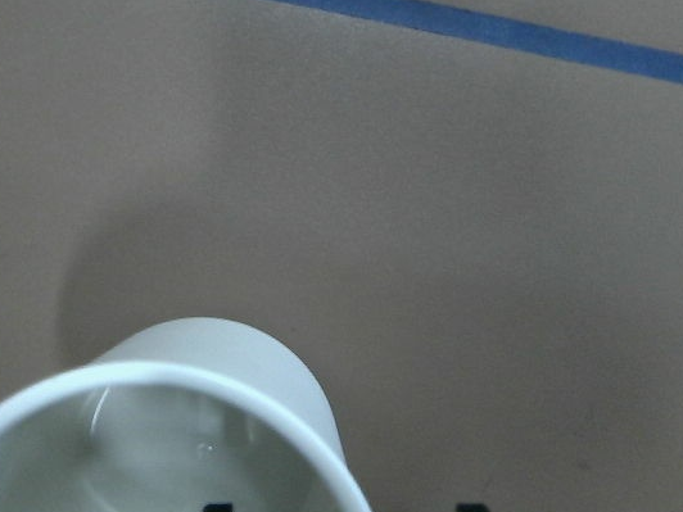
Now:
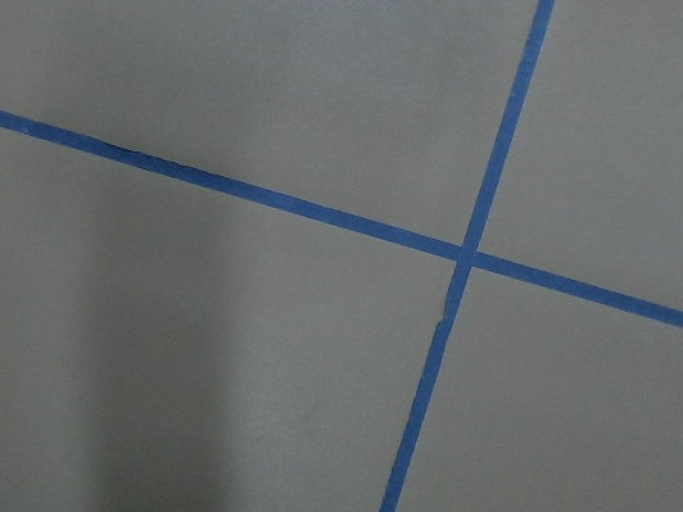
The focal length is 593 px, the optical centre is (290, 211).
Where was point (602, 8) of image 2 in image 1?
out of view
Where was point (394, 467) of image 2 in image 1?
out of view
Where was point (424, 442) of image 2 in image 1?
out of view
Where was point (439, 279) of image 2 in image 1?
out of view
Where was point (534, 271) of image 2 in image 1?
out of view
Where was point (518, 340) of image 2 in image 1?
out of view
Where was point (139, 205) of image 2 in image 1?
[228, 56]
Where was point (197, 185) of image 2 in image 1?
[331, 9]
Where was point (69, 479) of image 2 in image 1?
out of view
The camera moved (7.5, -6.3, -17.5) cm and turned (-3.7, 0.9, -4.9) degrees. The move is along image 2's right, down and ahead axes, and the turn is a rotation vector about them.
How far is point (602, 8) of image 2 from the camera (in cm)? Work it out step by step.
Match in image 1: out of view, so can't triangulate
Depth: about 37.1 cm
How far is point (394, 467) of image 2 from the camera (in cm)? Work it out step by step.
Match in image 1: out of view, so can't triangulate
Depth: about 38.2 cm
